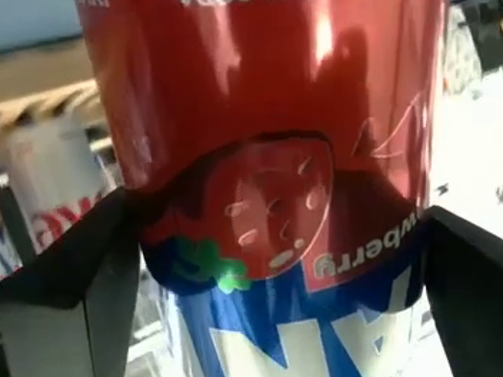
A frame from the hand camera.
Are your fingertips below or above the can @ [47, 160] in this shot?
below
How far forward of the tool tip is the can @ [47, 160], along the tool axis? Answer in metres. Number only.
0.291
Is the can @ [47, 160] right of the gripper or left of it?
left
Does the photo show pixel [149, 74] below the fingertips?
no
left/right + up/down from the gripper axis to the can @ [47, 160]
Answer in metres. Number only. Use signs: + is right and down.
-0.189, 0.101
